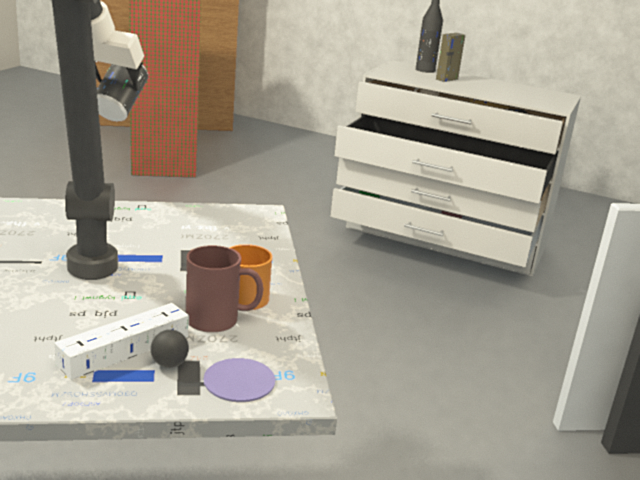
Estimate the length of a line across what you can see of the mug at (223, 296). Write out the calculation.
Physical span ≈ 12.6 cm
Edges: (223, 330), (225, 247)
Apparent span = √((225 - 223)² + (330 - 247)²) = 83 px
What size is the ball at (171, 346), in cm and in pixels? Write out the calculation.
Physical span ≈ 5.0 cm
Edges: (156, 362), (183, 335)
Apparent span = √((183 - 156)² + (362 - 335)²) = 38 px
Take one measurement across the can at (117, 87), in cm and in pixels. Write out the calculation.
Physical span ≈ 7.2 cm
Edges: (102, 79), (136, 98)
Apparent span = √((136 - 102)² + (98 - 79)²) = 39 px
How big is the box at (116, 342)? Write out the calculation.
Physical span ≈ 19.0 cm
Edges: (56, 363), (187, 318)
Apparent span = √((187 - 56)² + (363 - 318)²) = 139 px
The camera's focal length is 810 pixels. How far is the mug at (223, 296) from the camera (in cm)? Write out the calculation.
Depth = focal length × physical span / apparent span = 810 × 12.6 / 83 = 123.0 cm
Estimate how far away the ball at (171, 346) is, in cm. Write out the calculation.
Depth = focal length × physical span / apparent span = 810 × 5.0 / 38 = 106.6 cm
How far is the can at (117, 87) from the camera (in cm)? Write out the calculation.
Depth = focal length × physical span / apparent span = 810 × 7.2 / 39 = 149.5 cm
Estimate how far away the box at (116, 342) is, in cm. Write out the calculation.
Depth = focal length × physical span / apparent span = 810 × 19.0 / 139 = 110.7 cm
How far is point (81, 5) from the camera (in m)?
1.054
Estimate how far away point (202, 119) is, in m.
3.956
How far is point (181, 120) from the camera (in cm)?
328.9
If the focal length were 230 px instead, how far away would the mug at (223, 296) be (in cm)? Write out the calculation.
Depth = focal length × physical span / apparent span = 230 × 12.6 / 83 = 34.9 cm
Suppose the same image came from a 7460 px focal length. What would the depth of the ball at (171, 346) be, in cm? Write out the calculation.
Depth = focal length × physical span / apparent span = 7460 × 5.0 / 38 = 981.6 cm
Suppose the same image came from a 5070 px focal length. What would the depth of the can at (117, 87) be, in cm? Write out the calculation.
Depth = focal length × physical span / apparent span = 5070 × 7.2 / 39 = 936.0 cm
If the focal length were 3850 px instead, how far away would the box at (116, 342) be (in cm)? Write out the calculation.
Depth = focal length × physical span / apparent span = 3850 × 19.0 / 139 = 526.3 cm
